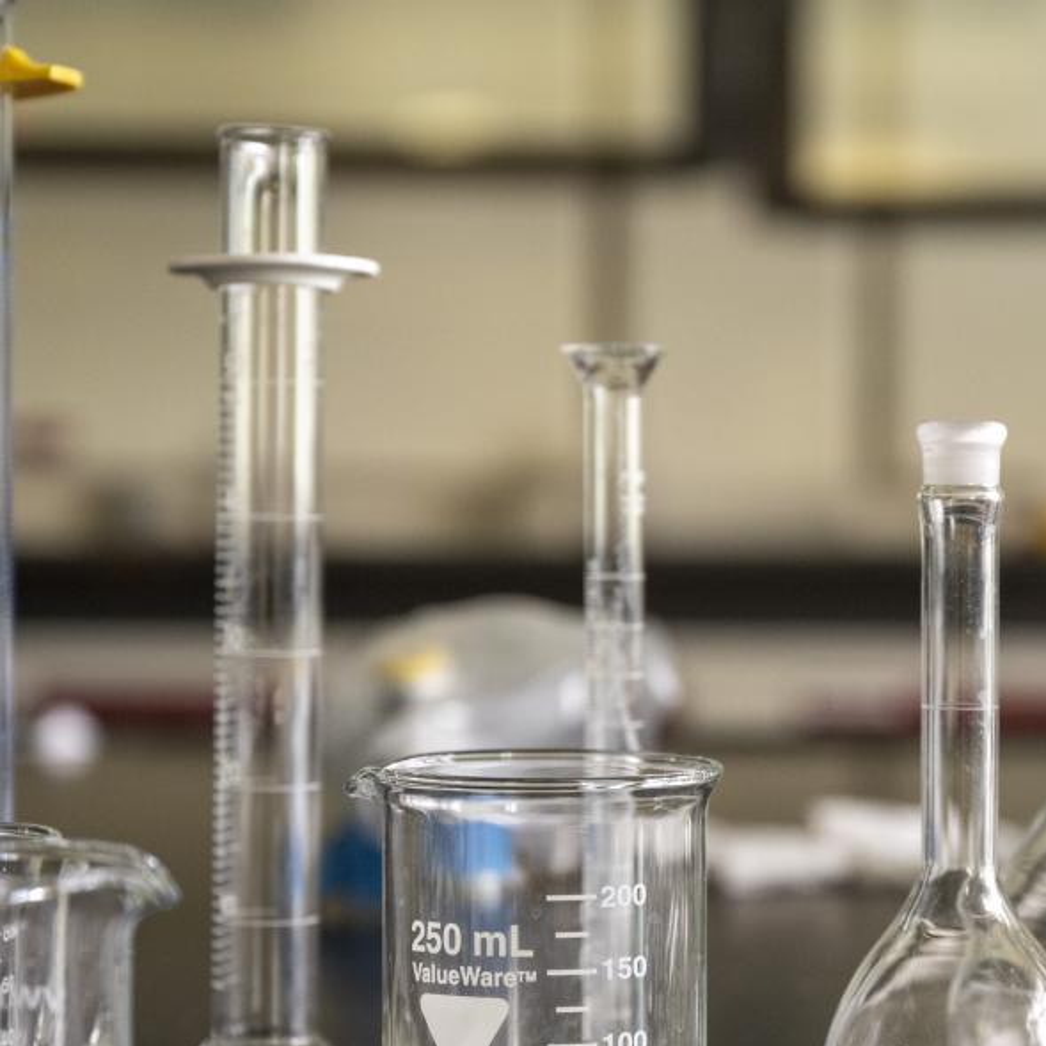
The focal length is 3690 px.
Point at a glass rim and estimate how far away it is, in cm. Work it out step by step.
Location: (547, 782)
Endpoints: (359, 775), (720, 771)
Span in pixels = √((720 − 359)² + (775 − 771)²) = 361 px
Real span ≈ 7.9 cm
Depth = focal length × real span ÷ span in pixels = 3690 × 7.9 ÷ 361 = 80.8 cm
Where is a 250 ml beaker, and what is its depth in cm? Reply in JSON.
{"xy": [542, 974], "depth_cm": 77.4}
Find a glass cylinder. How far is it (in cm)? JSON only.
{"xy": [265, 650], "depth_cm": 87.2}
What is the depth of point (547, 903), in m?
0.778
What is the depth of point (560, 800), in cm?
77.9
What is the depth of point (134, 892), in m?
0.713
